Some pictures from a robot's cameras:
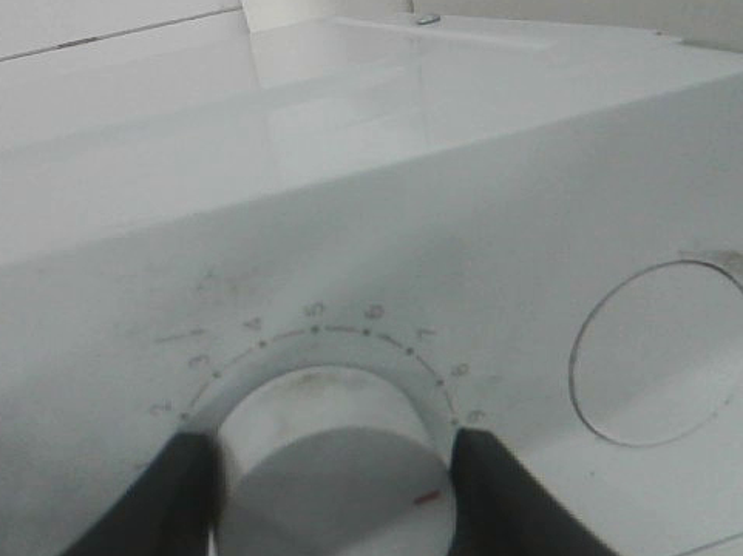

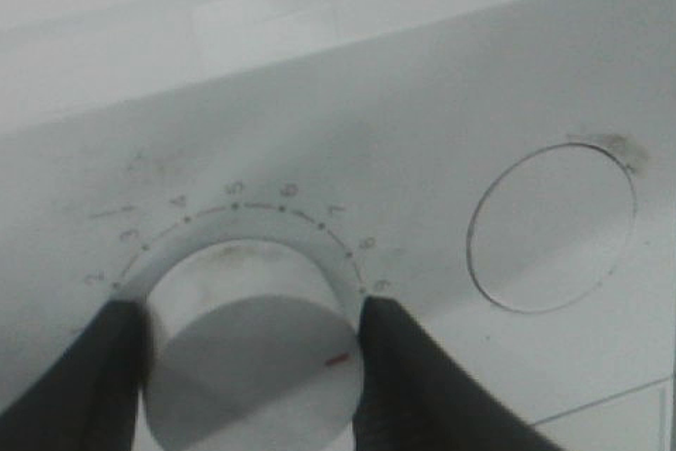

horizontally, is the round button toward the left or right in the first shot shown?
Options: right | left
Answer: right
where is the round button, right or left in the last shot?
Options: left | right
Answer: right
